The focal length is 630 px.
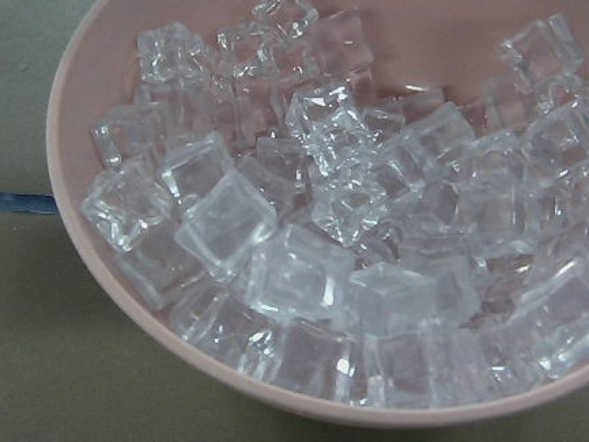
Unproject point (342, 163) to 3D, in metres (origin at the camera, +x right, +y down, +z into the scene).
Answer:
(0.018, -0.021, 0.232)

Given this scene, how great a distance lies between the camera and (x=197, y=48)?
240 mm

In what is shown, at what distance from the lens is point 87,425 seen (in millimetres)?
241

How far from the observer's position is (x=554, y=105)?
0.237 metres

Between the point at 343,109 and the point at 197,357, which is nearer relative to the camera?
the point at 197,357

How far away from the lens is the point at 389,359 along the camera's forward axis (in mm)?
181

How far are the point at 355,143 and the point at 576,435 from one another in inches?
5.50

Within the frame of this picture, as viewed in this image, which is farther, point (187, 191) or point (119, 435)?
point (119, 435)

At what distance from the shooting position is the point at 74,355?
0.254 m

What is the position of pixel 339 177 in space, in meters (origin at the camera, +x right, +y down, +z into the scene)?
(0.016, -0.016, 0.229)

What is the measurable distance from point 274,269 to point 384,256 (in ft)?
0.160

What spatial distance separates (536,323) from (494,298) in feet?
0.087

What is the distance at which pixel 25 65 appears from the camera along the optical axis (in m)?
0.331

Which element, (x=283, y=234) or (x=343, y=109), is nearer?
(x=283, y=234)

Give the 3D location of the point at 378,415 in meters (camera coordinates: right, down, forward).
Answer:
(0.020, 0.046, 0.150)

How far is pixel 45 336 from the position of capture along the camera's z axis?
0.258m

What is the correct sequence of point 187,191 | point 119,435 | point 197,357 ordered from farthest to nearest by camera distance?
point 119,435 → point 187,191 → point 197,357

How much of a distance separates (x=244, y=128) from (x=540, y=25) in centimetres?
12.3

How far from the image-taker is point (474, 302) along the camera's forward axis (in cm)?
20.2

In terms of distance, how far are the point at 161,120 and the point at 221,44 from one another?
0.053 metres

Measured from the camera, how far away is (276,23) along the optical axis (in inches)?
10.32

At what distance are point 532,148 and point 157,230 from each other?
13.6cm

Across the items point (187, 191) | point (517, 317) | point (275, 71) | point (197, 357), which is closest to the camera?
point (197, 357)
